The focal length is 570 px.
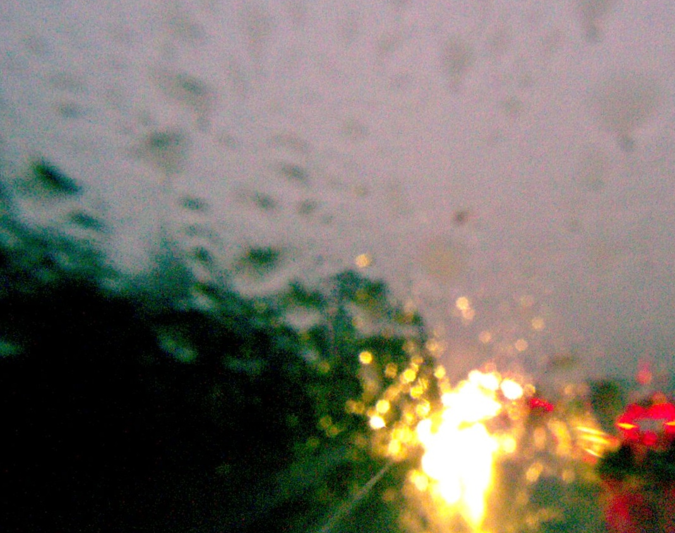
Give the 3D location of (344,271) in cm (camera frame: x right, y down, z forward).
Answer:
(76, 52, 5749)

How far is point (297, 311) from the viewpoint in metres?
41.6

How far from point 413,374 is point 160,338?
147 ft

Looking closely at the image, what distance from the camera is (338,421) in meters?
35.7

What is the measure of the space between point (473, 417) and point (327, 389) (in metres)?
13.8

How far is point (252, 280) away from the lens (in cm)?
3635

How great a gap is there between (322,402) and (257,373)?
52.2ft

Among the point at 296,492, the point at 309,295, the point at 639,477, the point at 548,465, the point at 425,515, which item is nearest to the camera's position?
the point at 425,515

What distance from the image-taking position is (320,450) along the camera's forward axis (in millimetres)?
20831

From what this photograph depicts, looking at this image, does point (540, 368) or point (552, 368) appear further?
point (540, 368)

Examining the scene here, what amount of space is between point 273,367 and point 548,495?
1594 cm

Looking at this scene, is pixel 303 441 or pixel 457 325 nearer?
pixel 457 325

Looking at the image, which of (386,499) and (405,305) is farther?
(405,305)

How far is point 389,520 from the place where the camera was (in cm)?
731

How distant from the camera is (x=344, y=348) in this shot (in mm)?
57578

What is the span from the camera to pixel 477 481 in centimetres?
1026

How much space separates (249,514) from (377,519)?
2878 millimetres

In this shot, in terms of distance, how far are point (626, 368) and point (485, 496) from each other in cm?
704

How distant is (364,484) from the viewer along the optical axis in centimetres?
1100

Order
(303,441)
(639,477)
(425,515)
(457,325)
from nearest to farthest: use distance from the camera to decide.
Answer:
(457,325)
(425,515)
(639,477)
(303,441)

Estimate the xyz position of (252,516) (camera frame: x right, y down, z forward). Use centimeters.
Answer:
(-142, 402, 922)

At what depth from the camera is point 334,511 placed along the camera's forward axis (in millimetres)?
8483

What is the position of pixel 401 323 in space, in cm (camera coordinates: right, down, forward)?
(605, 524, 5590)
